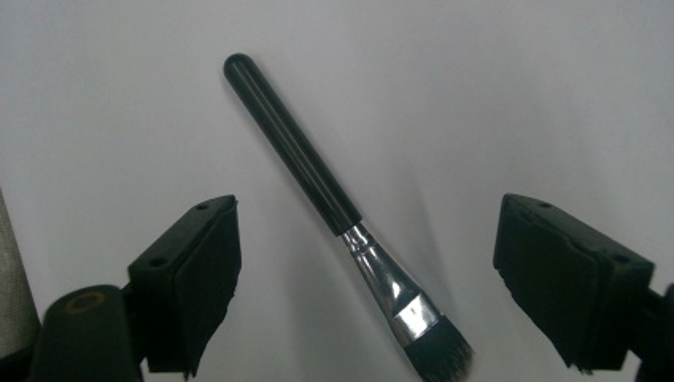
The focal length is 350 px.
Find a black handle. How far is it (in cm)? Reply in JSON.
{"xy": [307, 167], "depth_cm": 12.5}
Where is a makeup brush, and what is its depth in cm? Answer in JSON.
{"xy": [439, 350], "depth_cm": 12.5}
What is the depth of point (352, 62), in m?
0.135
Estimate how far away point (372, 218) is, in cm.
13.4
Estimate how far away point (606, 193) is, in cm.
13.3
